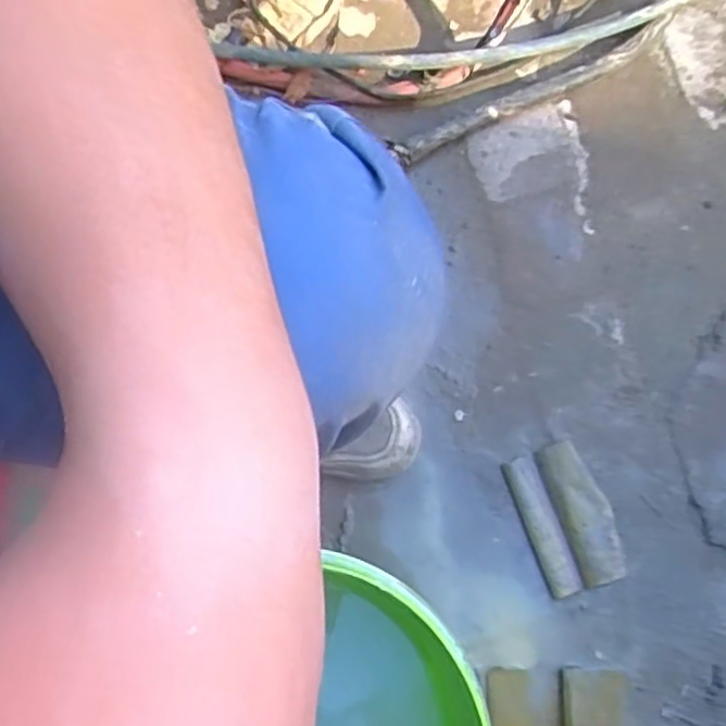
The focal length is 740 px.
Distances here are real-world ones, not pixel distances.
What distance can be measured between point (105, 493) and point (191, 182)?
0.270ft

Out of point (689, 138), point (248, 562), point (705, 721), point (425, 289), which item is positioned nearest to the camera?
point (248, 562)

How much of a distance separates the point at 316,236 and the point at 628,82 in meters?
0.689

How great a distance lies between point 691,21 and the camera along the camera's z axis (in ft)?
2.654

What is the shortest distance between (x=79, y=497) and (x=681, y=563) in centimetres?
68.4

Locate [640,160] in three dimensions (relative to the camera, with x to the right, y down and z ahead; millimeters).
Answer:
(294, -215, 785)

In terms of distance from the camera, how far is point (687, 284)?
2.475 ft

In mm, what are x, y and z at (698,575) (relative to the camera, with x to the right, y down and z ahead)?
(319, 202, 704)

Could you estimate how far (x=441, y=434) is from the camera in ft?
2.428

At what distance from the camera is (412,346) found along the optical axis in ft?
0.940

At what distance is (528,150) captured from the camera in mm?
789

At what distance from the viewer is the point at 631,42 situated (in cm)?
79.1

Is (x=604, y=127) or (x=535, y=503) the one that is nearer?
(x=535, y=503)

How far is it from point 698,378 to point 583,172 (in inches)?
9.59

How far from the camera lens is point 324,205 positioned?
24.9cm

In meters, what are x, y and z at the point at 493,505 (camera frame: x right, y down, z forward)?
(0.127, 0.139, 0.721)

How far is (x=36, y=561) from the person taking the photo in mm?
147

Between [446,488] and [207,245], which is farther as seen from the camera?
[446,488]

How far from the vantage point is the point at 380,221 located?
0.863 ft

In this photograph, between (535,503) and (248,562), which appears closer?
(248,562)

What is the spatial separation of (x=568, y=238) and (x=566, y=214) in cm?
2.7

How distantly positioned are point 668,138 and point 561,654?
542 millimetres

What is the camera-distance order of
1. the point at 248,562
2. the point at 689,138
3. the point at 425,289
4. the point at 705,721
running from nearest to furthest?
the point at 248,562, the point at 425,289, the point at 705,721, the point at 689,138
